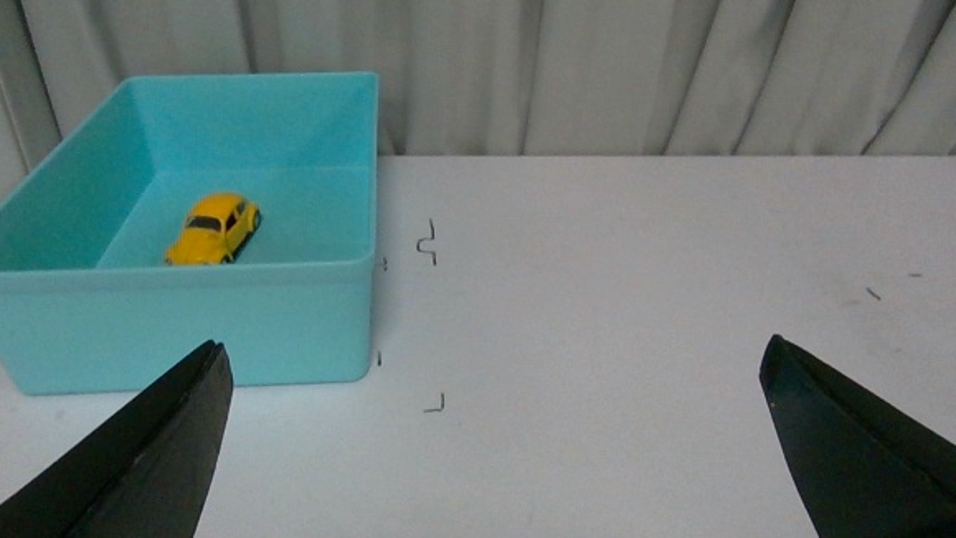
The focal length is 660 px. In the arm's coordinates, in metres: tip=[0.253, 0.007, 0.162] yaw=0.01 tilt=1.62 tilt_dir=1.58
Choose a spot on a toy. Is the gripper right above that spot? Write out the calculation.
Toy: pixel (215, 228)
Spot straight below the gripper: below the picture
Error right in the picture ≈ -0.165 m
Error up in the picture ≈ 0.357 m
Picture right, in the arm's axes = (cos(yaw), sin(yaw)) = (cos(0.01), sin(0.01)) = (1.000, 0.010)
Picture up, in the arm's axes = (-sin(yaw), cos(yaw)) = (-0.010, 1.000)
Move = error right * picture right + error up * picture up = -0.165 * (1.000, 0.010) + 0.357 * (-0.010, 1.000) = (-0.169, 0.355) m
Goal = tip + move = (0.253, 0.007) + (-0.169, 0.355) = (0.084, 0.362) m
Length of the move = sqrt((-0.169)^2 + 0.355^2) = 0.393 m
Lined up (within 0.02 m)? 0.393 >= 0.02, so no
